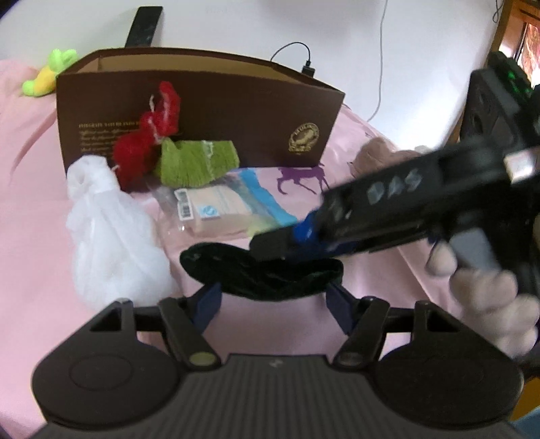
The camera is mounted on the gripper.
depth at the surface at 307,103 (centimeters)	24.4
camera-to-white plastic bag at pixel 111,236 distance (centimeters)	11.7
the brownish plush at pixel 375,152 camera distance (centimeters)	31.7
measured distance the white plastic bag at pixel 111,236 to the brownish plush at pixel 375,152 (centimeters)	31.8
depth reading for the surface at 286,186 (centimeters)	27.0
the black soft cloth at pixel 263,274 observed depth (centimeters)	15.8
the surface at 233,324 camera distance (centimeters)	14.1
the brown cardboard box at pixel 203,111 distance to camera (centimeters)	19.7
